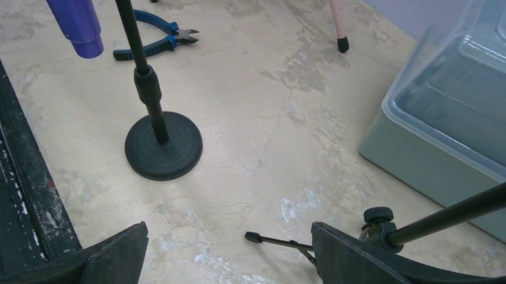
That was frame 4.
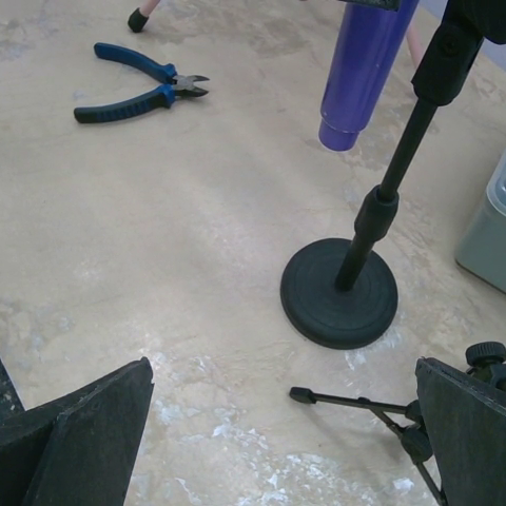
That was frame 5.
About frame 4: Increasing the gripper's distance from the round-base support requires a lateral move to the right.
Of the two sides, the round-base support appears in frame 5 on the right.
